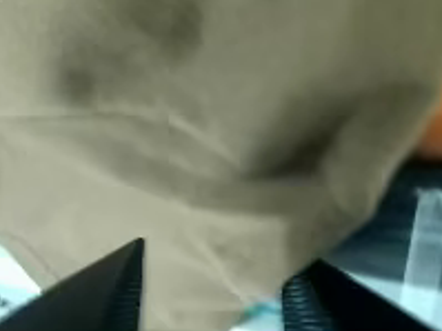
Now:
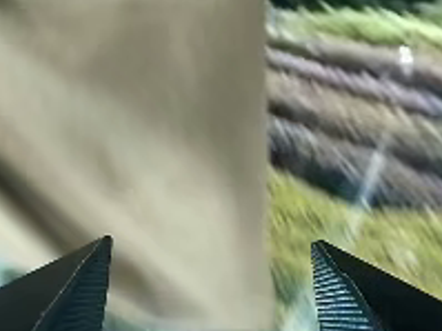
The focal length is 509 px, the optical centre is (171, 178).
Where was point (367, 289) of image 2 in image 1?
on the gripper
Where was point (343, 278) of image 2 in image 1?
on the gripper
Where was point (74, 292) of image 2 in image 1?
on the gripper
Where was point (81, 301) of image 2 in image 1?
on the gripper
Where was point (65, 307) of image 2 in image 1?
on the gripper
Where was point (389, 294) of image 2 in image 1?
on the gripper
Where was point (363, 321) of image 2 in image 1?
on the gripper
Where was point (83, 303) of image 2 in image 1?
on the gripper
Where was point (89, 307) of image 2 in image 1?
on the gripper
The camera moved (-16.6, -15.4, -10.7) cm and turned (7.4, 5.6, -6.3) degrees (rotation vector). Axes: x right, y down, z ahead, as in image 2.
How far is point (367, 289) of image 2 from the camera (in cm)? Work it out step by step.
Match in image 1: it moves with the camera, so can't triangulate
Depth by eye ≈ 12.7 cm
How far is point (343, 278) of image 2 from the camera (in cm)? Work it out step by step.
Match in image 1: it moves with the camera, so can't triangulate
Depth by eye ≈ 14.0 cm
